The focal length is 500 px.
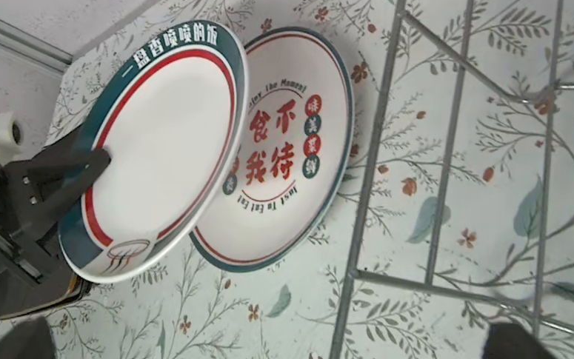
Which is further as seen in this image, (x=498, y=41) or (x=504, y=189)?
(x=498, y=41)

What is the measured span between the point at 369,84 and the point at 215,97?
0.122 metres

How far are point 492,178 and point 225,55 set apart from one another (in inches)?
8.03

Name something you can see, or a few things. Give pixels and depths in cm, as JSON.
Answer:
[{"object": "round teal-rimmed plate", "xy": [165, 144], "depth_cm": 40.7}]

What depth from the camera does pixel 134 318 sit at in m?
0.516

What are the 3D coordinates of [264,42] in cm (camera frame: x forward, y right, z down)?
(46.2, -2.3, -12.4)

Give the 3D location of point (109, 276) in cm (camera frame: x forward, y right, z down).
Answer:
(34.1, -11.7, 5.6)

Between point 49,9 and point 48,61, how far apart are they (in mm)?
129

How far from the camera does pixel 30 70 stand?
0.874 meters

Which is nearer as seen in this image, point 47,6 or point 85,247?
point 85,247

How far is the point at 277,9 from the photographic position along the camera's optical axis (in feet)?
1.602

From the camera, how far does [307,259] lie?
39.1 centimetres

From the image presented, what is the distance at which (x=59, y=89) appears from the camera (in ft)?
2.992

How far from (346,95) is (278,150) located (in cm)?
8.9

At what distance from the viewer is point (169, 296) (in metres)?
0.490

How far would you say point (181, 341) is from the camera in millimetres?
462

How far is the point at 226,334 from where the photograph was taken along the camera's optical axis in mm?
429

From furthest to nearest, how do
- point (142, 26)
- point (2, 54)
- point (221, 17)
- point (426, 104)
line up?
point (2, 54)
point (142, 26)
point (221, 17)
point (426, 104)
